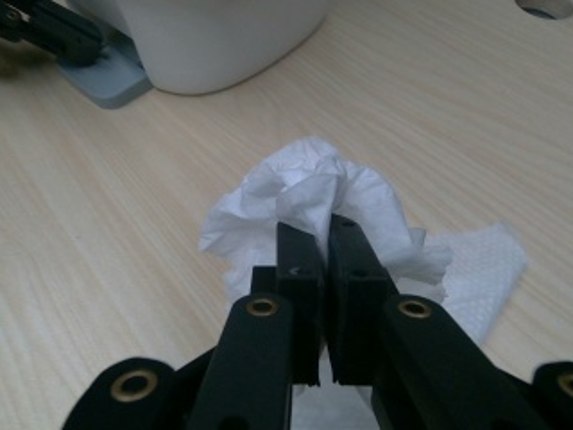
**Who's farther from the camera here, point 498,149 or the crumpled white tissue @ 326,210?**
Point 498,149.

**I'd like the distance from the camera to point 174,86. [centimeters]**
25 cm.

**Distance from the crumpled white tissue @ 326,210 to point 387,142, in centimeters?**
16 cm.

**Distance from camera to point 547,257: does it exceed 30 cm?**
No.

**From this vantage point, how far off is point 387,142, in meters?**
0.25 m.

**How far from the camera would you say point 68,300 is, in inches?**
7 in.

